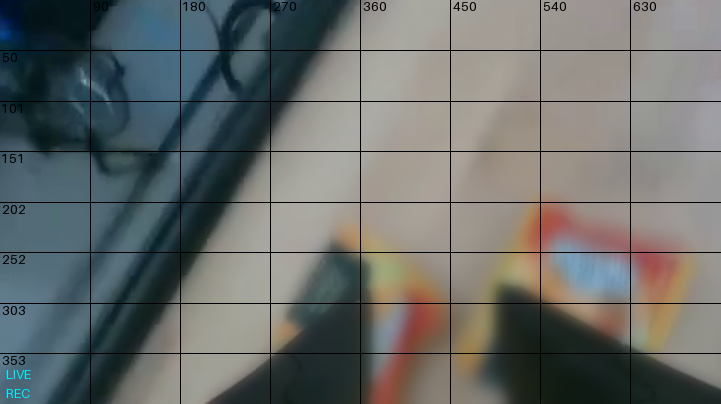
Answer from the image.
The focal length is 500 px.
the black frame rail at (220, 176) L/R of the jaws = left
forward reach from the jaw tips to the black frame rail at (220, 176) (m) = 0.156
